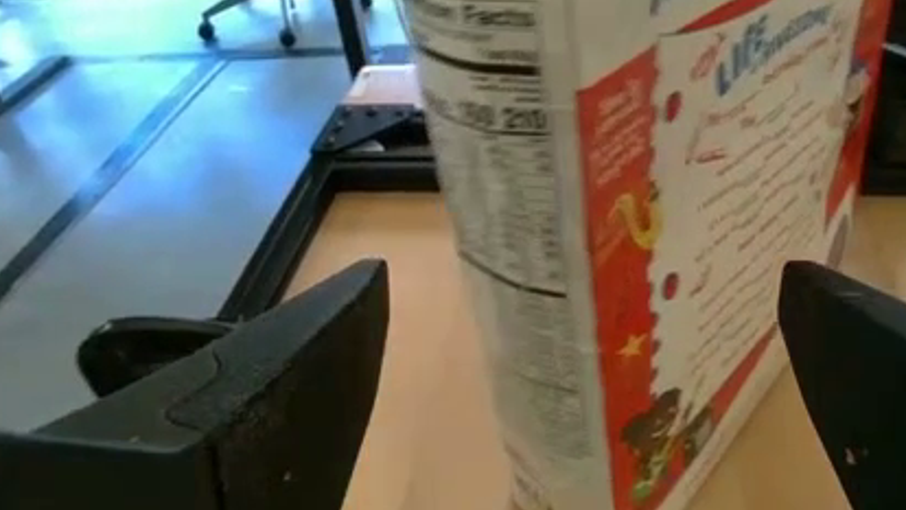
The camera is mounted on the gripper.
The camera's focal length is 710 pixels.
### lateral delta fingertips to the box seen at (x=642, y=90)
Right 1.8 centimeters.

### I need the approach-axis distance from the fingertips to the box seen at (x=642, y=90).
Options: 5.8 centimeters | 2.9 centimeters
5.8 centimeters

